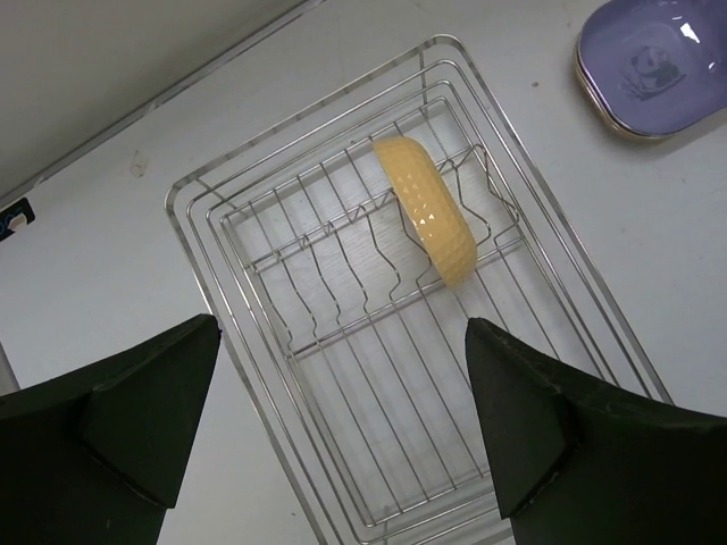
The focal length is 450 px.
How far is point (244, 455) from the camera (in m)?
0.50
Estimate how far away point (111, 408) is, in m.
0.09
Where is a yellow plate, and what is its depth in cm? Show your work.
Pixel: (425, 198)
Opposite edges: (393, 138), (467, 276)
Span in the image = √((467 − 393)² + (276 − 138)²) = 157 px
Actual span ≈ 12.7 cm
Distance from the camera = focal length × actual span / span in the image = 450 × 12.7 / 157 = 36.4 cm
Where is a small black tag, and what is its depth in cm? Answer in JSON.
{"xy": [18, 215], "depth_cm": 56.3}
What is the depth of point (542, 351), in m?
0.46
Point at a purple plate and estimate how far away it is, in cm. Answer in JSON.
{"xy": [652, 56], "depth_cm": 45.0}
